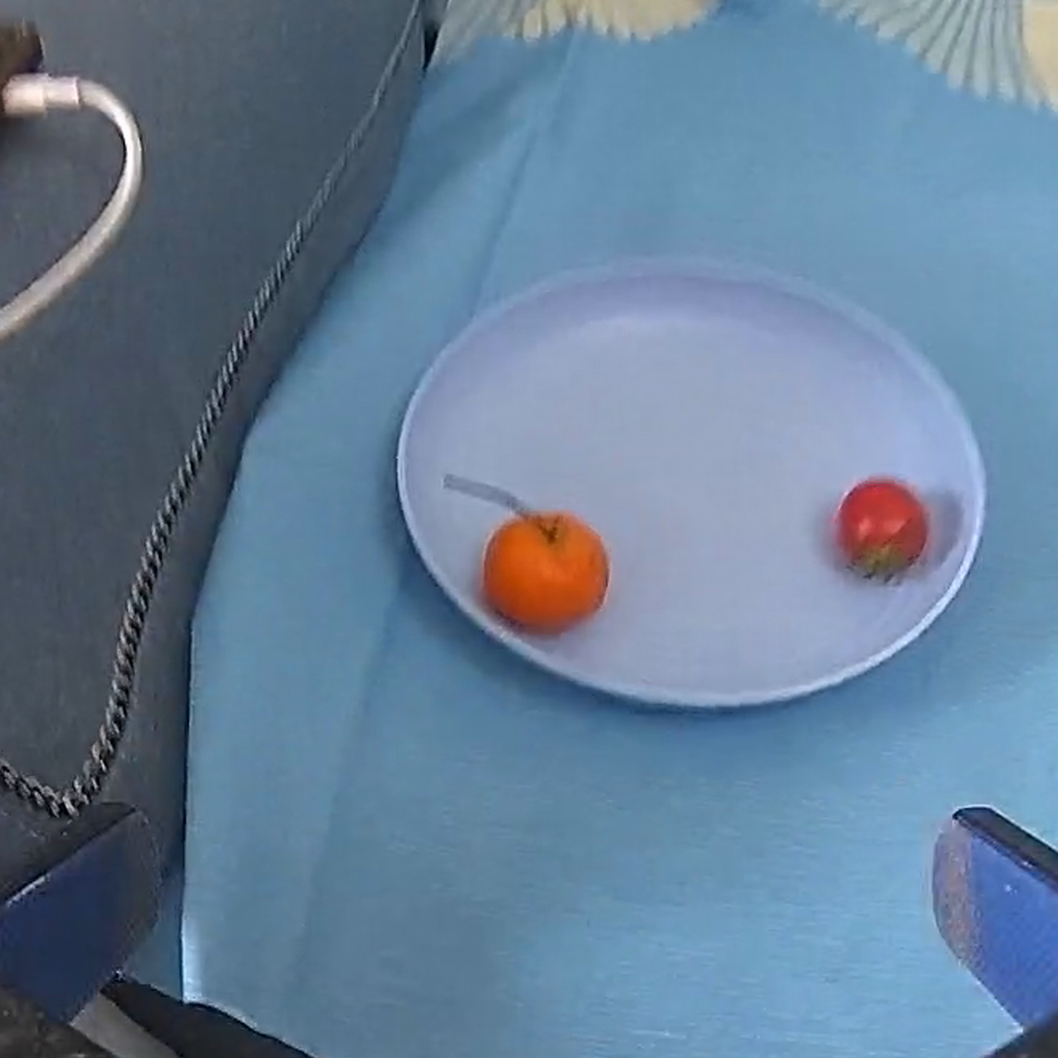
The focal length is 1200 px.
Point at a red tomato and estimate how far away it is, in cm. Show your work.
Location: (885, 524)
Edges: (882, 478), (882, 577)
Apparent span = 577 - 478 = 99 px
True span: about 3.3 cm
Depth = focal length * true span / apparent span = 1200 * 3.3 / 99 = 40.0 cm
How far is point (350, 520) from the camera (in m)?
0.392
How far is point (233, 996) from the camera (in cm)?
27.9
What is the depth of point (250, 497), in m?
0.390
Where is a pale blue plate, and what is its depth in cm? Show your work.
Location: (698, 409)
Edges: (398, 485), (983, 485)
Apparent span = 983 - 398 = 585 px
True span: about 19.9 cm
Depth = focal length * true span / apparent span = 1200 * 19.9 / 585 = 40.8 cm
